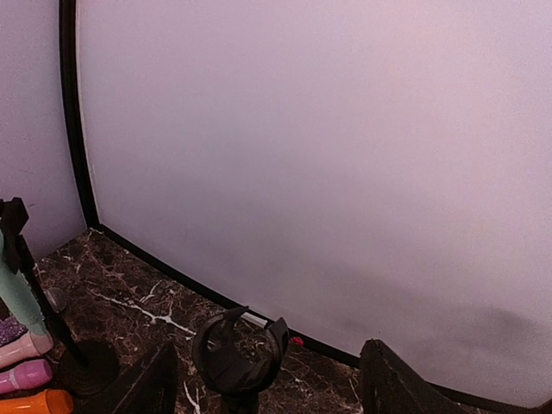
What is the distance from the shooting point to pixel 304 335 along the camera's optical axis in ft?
1.696

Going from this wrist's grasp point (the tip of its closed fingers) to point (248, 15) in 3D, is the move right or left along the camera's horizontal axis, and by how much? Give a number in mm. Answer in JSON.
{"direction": "left", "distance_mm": 24}

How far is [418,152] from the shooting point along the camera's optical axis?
0.294 m

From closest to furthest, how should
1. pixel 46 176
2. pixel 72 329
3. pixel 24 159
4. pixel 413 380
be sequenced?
1. pixel 413 380
2. pixel 72 329
3. pixel 24 159
4. pixel 46 176

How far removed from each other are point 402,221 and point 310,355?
0.288 meters

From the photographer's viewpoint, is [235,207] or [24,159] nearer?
[235,207]

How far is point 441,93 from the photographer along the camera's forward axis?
0.255 m

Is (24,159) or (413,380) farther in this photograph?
(24,159)

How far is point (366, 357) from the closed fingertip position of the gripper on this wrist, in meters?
0.035

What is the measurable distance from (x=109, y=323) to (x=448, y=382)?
0.635m

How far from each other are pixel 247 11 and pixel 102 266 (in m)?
0.568

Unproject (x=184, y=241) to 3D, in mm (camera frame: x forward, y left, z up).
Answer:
(560, 164, -65)

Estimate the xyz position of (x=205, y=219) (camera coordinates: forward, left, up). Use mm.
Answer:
(502, 107, -20)

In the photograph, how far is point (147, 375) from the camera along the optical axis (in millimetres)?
71

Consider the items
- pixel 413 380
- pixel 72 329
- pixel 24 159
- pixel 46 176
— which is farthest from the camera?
pixel 46 176

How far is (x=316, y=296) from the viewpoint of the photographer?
460 millimetres

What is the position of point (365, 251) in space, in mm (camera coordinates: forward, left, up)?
(382, -131, -59)

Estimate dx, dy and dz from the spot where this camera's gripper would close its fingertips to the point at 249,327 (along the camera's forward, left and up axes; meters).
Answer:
(0.414, 0.034, -0.165)

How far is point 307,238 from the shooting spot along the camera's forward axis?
0.417 metres

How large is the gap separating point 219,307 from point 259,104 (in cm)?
37.4

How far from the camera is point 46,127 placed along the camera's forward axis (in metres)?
0.518

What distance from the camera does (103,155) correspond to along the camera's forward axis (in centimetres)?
58.3

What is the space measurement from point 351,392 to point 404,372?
439 millimetres

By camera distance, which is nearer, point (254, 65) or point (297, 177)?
point (254, 65)

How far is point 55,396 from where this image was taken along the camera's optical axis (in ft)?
0.937

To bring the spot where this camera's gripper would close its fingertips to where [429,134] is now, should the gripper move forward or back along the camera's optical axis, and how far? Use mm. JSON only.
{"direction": "forward", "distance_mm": 187}

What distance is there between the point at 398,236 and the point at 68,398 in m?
0.521
